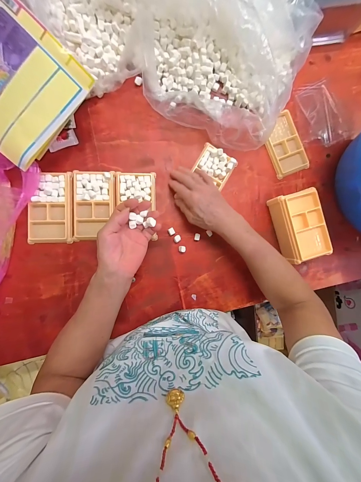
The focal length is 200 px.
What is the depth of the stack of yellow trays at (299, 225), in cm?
42.3
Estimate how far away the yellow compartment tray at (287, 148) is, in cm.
45.1
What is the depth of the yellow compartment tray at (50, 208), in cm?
39.3
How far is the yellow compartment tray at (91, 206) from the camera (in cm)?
40.7
